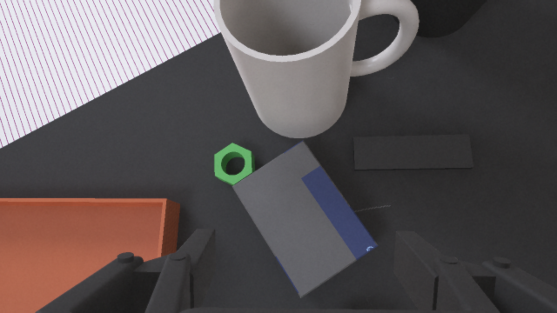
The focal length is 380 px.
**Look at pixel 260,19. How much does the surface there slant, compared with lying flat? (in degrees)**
90°.

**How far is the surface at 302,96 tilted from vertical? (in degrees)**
0°.

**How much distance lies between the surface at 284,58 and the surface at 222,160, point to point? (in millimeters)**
112 mm.

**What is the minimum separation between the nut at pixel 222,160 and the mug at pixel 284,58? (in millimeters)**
23 mm.

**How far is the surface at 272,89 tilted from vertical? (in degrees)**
0°.

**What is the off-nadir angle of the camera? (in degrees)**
17°.

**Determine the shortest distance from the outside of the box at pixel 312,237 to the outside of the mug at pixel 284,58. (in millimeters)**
10 mm.

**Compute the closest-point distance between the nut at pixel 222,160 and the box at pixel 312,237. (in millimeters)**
5 mm.

